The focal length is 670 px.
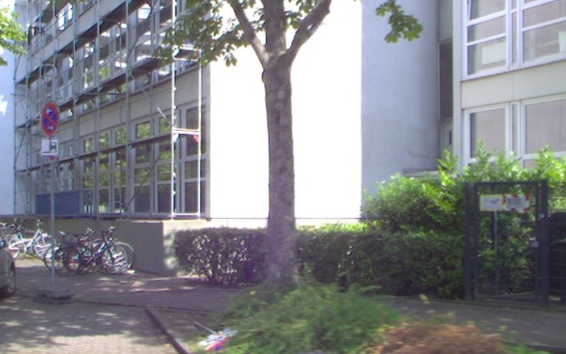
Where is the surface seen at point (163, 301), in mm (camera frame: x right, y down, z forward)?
(-2110, 2098, 11611)

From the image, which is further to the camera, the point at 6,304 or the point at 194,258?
the point at 194,258

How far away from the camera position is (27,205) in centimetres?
3162

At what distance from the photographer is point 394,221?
12.8 metres

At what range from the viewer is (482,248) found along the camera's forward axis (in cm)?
1169

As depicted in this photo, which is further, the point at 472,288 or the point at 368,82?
the point at 368,82

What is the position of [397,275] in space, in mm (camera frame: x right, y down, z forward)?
(2017, 1682, 11979)

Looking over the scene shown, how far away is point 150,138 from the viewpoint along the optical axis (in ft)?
70.4

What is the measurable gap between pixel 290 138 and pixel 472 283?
4912 mm

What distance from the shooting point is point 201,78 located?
16.9 meters

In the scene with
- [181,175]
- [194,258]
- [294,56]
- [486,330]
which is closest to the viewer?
[294,56]

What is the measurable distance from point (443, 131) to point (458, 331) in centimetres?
1263

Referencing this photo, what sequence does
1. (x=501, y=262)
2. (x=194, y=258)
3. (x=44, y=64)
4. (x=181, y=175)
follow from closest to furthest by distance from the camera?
1. (x=501, y=262)
2. (x=194, y=258)
3. (x=181, y=175)
4. (x=44, y=64)

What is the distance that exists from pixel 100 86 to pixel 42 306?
47.6 feet

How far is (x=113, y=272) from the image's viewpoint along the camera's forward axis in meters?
16.4

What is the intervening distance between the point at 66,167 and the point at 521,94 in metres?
18.1

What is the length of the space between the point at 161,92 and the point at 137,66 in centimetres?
243

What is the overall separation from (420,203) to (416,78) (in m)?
8.57

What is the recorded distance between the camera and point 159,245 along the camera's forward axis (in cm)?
1619

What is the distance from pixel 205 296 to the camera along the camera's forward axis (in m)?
12.1

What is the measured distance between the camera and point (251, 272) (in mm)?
13163

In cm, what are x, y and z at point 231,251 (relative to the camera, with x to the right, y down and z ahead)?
(-105, 145, 1354)

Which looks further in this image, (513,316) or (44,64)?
(44,64)
